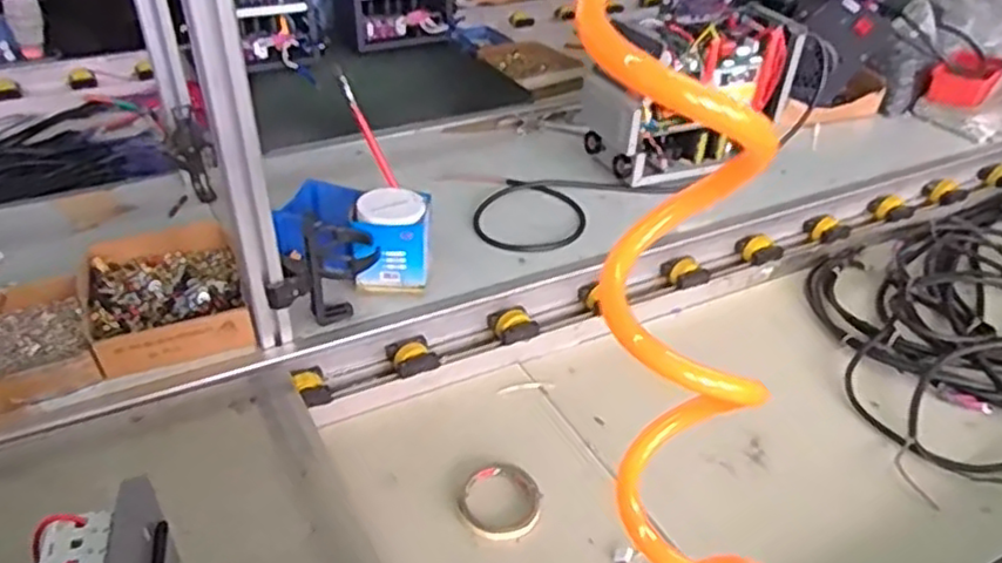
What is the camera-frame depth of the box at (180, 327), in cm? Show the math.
Edges: (87, 316), (242, 281)
Real span across the line of sight ~ 20.1 cm
Span in the image = sqrt((242 - 87)**2 + (316 - 281)**2) = 159 px
Focal length ~ 740 px
Depth = focal length * real span / span in the image = 740 * 20.1 / 159 = 93.5 cm
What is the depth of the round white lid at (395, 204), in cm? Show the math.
Edges: (355, 205), (427, 207)
Real span across the line of sight ~ 9.3 cm
Span in the image = sqrt((427 - 355)**2 + (207 - 205)**2) = 72 px
Depth = focal length * real span / span in the image = 740 * 9.3 / 72 = 95.6 cm
